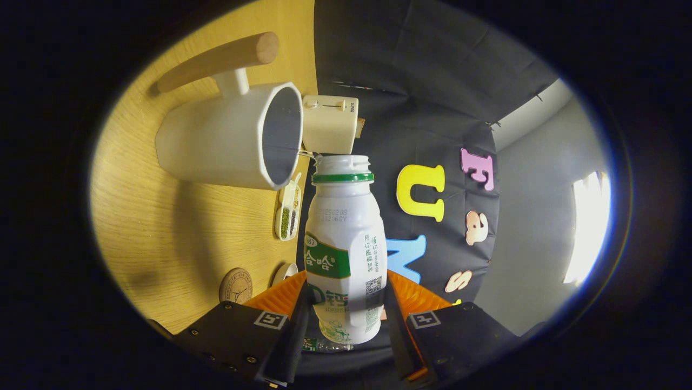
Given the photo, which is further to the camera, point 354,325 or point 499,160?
point 499,160

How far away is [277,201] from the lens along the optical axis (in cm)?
41.7

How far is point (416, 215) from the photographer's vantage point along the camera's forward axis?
34.10 inches

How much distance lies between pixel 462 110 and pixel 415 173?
29.69 inches

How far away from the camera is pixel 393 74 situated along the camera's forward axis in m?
0.778

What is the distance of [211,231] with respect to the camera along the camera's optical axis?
0.544ft

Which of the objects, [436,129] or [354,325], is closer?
[354,325]

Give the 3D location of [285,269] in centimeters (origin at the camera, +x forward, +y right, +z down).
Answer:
(43.9, -17.9, 21.6)

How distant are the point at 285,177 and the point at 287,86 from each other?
72mm

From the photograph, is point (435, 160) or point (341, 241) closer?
point (341, 241)

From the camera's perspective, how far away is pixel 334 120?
1.336 ft

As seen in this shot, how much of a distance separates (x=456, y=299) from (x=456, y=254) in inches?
15.84

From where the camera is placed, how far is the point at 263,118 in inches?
2.72

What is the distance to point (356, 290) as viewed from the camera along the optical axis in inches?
3.86

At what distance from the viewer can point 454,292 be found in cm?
85.8

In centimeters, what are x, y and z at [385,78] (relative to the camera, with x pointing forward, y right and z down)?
(80.6, 21.7, -85.8)

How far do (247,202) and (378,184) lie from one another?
673 millimetres
